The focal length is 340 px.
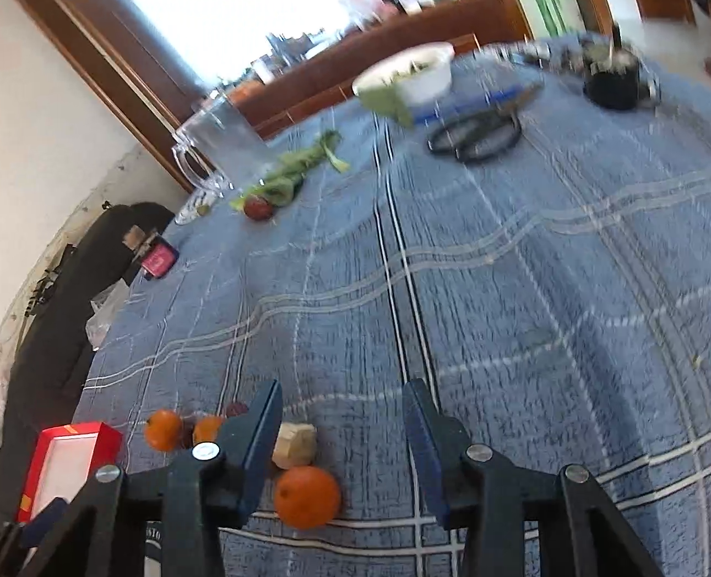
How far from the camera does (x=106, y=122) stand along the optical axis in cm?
122.6

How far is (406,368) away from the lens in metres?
0.178

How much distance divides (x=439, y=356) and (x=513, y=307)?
49 mm

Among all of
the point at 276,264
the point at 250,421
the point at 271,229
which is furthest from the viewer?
the point at 271,229

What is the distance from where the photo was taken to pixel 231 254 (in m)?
0.382

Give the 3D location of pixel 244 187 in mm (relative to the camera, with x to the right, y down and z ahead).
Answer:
(-159, -148, 460)

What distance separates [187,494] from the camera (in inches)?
2.21

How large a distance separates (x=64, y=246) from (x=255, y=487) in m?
1.611

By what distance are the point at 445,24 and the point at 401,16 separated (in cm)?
11.4

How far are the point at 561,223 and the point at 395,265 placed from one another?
114 millimetres

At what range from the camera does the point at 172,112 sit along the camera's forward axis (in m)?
1.087

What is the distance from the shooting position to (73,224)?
1.109 m

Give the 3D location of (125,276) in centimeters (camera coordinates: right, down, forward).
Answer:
(-88.5, -5.5, 109.5)

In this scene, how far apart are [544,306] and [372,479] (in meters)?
0.124

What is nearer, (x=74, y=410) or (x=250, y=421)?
(x=250, y=421)

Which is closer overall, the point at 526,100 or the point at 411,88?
the point at 526,100

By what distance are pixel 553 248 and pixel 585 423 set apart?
98 mm

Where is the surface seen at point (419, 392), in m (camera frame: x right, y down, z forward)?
(0.020, 0.033, 0.102)

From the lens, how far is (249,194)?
443 mm

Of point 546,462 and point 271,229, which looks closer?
point 546,462

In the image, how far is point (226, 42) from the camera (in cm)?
99.2

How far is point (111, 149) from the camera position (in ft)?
4.169

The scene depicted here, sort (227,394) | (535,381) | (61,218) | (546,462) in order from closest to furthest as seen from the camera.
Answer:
(546,462)
(535,381)
(227,394)
(61,218)
